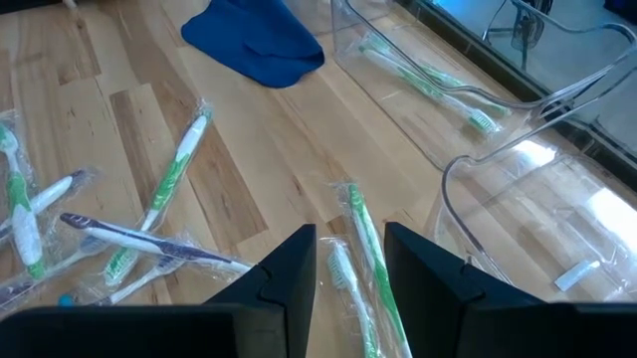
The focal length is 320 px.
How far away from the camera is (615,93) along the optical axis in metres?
0.316

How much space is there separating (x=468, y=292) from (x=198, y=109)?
0.338m

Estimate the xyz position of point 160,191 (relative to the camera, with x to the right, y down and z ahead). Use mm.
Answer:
(-144, 11, 281)

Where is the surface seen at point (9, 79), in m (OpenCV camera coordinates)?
(-0.351, -0.110, 0.356)

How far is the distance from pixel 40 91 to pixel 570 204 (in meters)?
0.550

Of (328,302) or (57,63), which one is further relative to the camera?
(57,63)

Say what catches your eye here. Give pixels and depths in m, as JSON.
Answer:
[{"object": "green toothbrush", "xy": [365, 250], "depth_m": 0.257}]

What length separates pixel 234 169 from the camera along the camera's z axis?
0.990ft

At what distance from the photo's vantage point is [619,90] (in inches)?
12.16

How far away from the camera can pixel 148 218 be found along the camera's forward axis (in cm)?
26.7

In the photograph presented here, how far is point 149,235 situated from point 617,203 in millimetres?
405

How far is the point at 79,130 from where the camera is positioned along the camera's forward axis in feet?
1.048

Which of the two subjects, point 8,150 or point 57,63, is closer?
point 8,150

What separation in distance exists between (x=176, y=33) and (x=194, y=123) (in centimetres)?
17.4

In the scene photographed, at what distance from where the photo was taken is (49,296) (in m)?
0.230

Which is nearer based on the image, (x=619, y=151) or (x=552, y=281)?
(x=552, y=281)

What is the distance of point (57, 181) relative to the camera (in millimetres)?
286

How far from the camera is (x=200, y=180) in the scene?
0.964 feet
